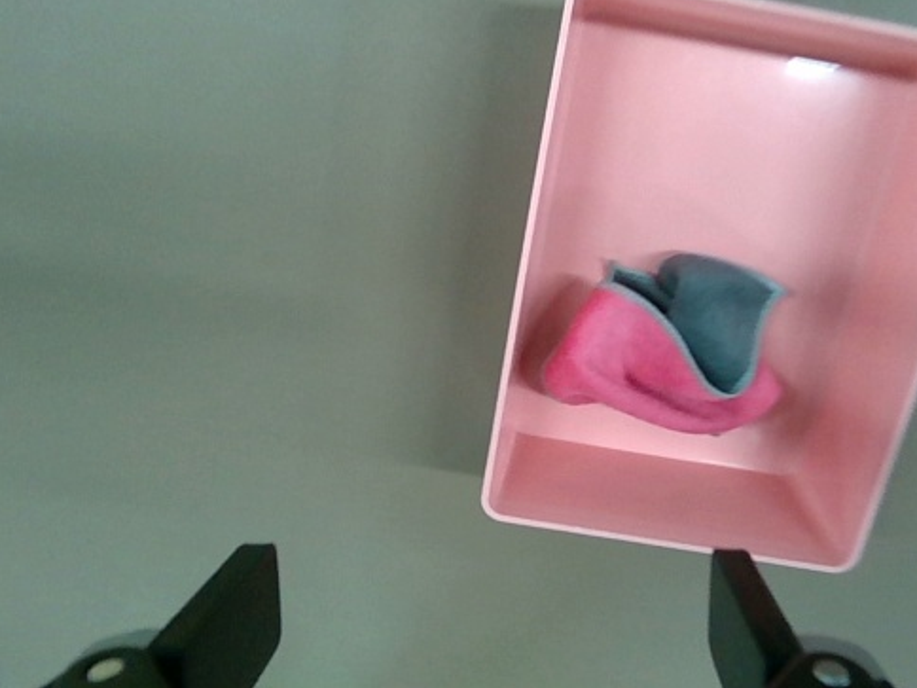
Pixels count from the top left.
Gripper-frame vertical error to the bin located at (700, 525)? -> 127 mm down.
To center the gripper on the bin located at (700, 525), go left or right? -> Right.
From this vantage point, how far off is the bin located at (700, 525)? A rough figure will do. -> 484 mm.
